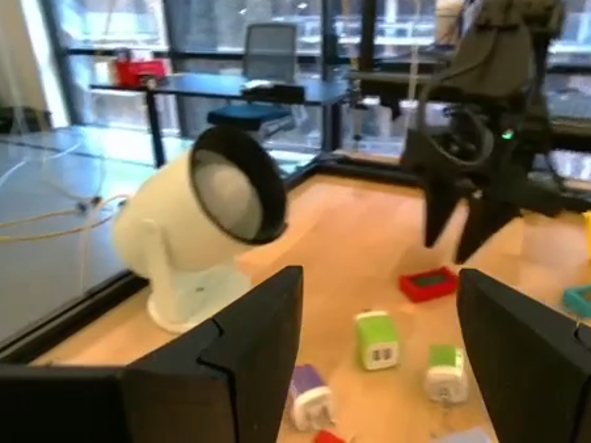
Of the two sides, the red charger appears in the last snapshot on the right.
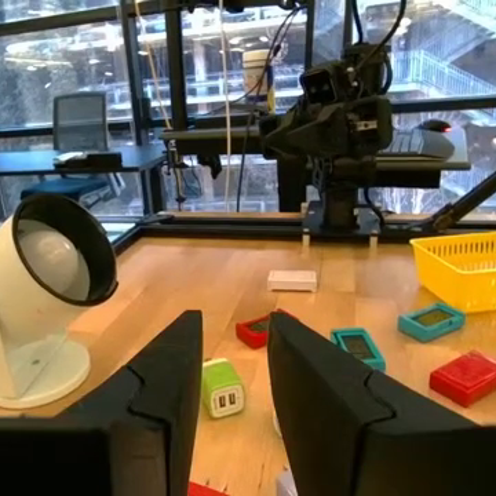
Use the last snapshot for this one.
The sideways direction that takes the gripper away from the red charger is left.
